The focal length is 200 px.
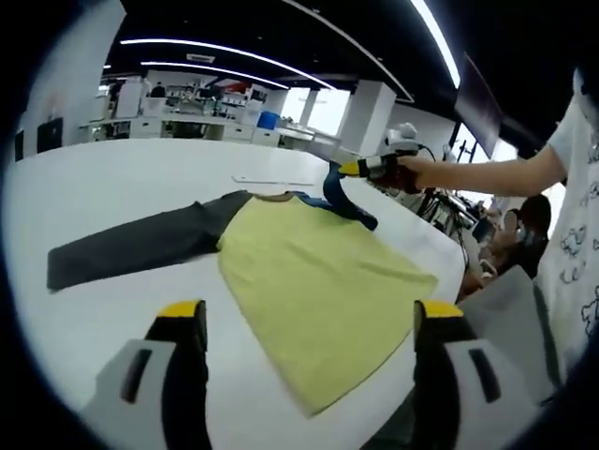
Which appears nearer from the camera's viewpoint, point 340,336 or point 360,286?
point 340,336

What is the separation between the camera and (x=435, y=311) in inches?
3.21

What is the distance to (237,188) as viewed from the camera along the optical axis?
0.48 metres

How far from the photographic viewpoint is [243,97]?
5.27 m

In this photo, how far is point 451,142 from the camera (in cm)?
82.8

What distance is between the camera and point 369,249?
404 millimetres

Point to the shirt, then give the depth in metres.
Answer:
[318,291], 0.263 metres

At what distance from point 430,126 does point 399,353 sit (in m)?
5.59

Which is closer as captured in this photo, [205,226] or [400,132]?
[205,226]

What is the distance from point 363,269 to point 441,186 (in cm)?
24.4

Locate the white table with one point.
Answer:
(112, 187)

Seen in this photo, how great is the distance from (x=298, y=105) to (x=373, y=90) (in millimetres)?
3181

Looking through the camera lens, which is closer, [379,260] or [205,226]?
[205,226]

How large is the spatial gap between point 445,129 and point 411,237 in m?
5.10

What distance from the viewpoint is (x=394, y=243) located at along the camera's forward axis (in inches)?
19.14

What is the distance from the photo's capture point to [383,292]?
299 mm

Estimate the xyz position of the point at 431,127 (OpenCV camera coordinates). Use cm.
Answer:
(323.1, -243.5, 402.1)

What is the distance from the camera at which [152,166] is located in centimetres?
44.3

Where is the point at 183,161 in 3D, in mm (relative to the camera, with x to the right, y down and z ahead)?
(-419, -195, 546)
